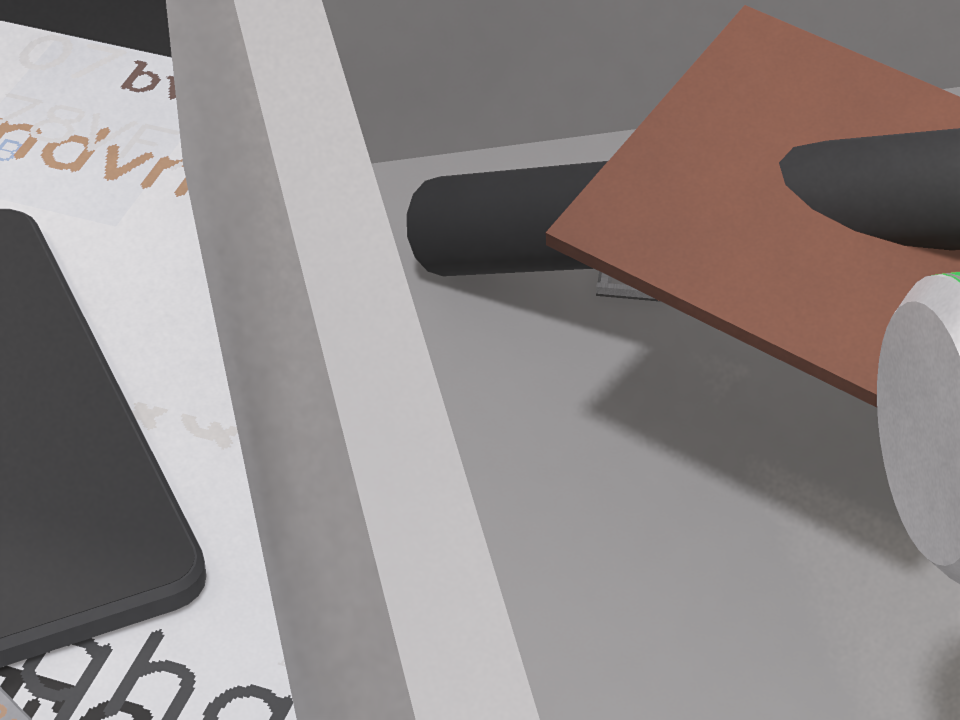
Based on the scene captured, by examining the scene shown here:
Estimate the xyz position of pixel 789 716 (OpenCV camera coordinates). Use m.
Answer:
(0.064, 0.073, 0.480)

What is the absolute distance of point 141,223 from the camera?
23.80 inches

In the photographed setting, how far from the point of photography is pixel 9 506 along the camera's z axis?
1.696 feet

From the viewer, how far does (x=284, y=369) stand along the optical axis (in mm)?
382

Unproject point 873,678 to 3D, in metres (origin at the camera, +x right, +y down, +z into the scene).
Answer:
(0.082, 0.067, 0.488)

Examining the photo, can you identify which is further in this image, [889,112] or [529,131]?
[529,131]

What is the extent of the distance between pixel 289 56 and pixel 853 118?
0.179 m

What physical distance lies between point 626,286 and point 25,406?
149 millimetres

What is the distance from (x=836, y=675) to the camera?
488 millimetres

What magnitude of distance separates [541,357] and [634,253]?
0.082 meters

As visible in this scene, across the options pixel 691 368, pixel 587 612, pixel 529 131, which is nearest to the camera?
pixel 587 612

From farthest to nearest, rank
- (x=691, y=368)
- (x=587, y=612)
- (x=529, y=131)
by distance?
1. (x=529, y=131)
2. (x=691, y=368)
3. (x=587, y=612)

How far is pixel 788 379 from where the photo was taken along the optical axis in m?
0.556

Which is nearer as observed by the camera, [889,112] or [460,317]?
[889,112]

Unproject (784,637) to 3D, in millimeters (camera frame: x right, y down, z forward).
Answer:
(65, 59, 496)

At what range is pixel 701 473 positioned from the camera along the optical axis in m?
0.533

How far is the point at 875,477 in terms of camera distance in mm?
532

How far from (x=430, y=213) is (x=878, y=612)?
14.8 centimetres

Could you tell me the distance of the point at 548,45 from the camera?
606 mm

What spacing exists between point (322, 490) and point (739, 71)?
8.13 inches

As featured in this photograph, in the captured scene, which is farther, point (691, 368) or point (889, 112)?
point (691, 368)

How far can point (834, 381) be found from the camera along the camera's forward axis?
465 millimetres

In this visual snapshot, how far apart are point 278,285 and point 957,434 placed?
0.113m
